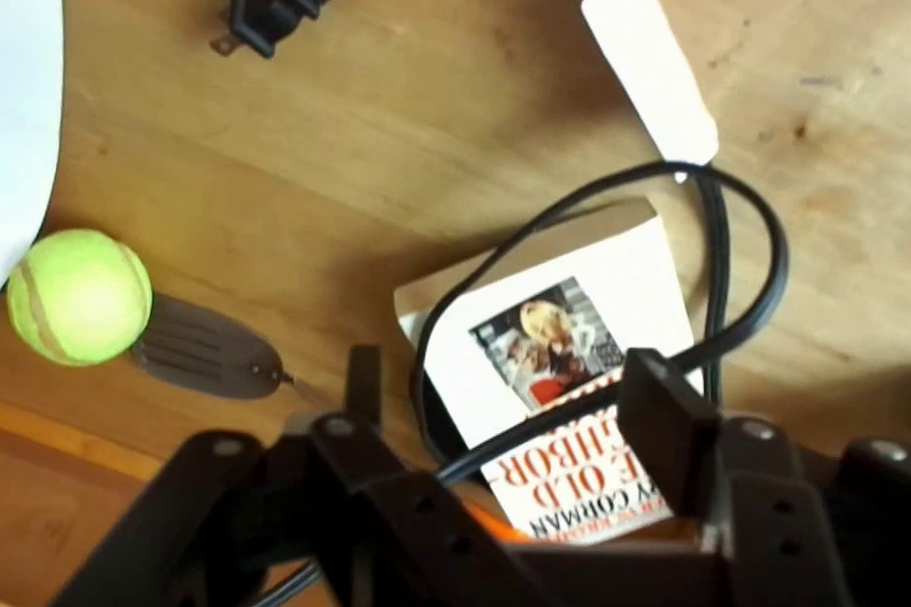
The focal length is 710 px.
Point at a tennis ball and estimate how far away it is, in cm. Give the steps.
Position in the image: (79, 282)
Endpoints: (37, 351), (123, 244)
Span in pixels = √((123 − 37)² + (351 − 244)²) = 137 px
Physical span ≈ 6.0 cm
Depth = focal length × physical span / span in pixels = 710 × 6.0 / 137 = 31.1 cm
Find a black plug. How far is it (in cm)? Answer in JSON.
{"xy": [269, 21], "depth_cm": 22.9}
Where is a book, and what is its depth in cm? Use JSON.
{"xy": [578, 299], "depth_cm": 26.8}
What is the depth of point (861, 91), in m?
0.22
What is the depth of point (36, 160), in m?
0.32
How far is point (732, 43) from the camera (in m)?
0.22
